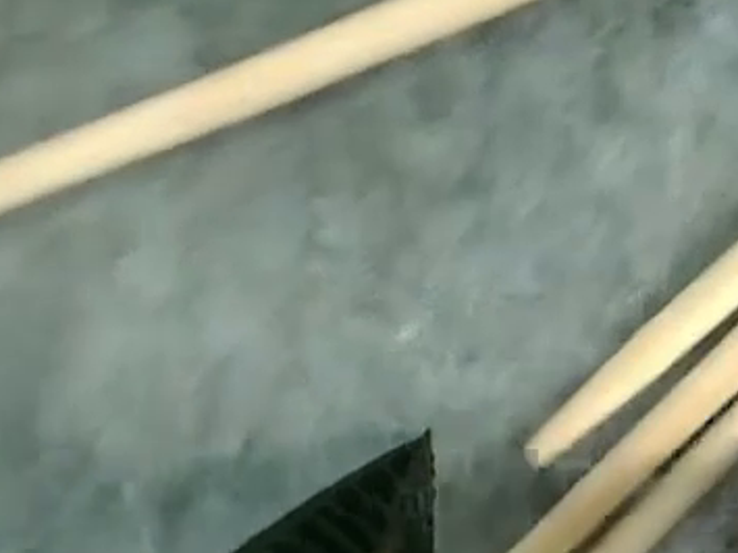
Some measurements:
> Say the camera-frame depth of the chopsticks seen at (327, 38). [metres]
0.103 meters.
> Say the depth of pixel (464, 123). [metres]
0.107 meters.
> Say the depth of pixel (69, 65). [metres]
0.112 meters.
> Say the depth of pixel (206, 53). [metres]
0.108 meters.
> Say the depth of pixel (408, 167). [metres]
0.110 meters.
